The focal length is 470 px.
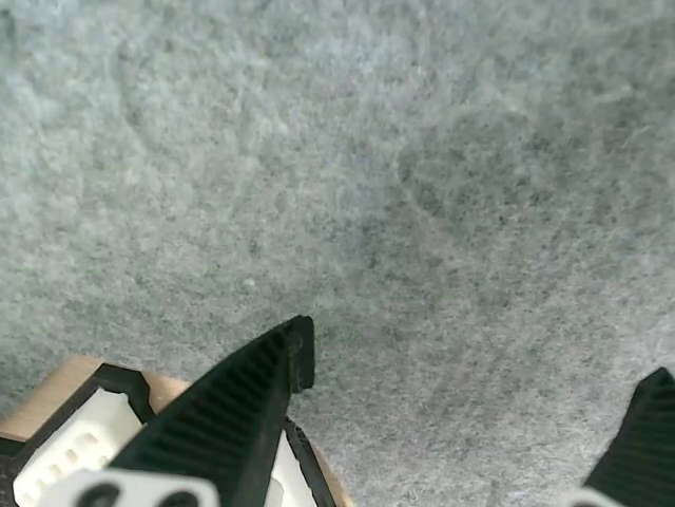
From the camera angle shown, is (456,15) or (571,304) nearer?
(456,15)

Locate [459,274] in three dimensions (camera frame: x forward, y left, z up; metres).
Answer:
(0.136, -0.032, -0.006)

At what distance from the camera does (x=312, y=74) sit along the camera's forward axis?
11.3 centimetres

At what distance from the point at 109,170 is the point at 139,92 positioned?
2.4 cm

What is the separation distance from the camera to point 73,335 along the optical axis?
15.3 centimetres

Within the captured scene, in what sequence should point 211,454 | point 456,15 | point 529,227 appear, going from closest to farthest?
point 211,454 < point 456,15 < point 529,227

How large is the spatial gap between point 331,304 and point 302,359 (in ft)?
0.09

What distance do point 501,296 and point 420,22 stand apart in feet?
0.25

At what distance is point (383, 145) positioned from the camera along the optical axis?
0.12 meters

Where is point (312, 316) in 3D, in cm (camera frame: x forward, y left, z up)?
(14.5, 1.1, -1.9)

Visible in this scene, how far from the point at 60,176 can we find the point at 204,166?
4.0 cm

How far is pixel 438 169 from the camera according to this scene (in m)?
0.12

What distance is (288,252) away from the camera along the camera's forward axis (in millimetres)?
135

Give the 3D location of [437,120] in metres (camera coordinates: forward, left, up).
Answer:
(0.117, -0.022, 0.033)

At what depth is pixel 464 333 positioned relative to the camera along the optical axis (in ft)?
0.48

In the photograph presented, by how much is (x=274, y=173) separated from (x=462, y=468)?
127 mm

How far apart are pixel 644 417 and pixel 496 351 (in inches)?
2.26

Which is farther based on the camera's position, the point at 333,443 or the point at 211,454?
the point at 333,443

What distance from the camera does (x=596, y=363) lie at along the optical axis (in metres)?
0.15

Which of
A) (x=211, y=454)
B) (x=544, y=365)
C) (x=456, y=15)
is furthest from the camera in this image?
(x=544, y=365)

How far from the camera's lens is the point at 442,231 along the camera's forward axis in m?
0.13

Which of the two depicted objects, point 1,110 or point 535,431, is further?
point 535,431

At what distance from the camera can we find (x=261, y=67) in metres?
0.11
